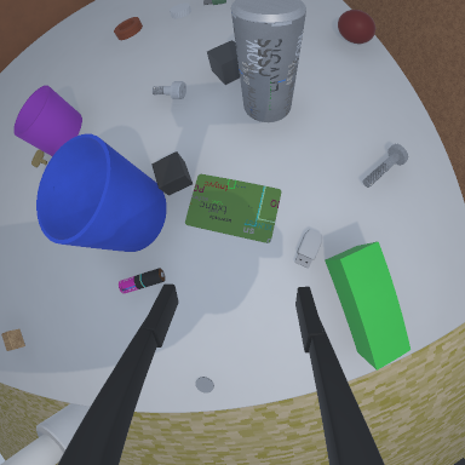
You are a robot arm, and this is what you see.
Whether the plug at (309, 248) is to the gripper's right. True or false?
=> True.
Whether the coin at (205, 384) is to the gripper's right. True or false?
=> False.
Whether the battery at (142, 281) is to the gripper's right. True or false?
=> False.
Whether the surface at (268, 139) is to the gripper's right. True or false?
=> True.
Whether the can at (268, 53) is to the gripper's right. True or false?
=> True.
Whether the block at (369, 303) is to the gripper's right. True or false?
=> True.
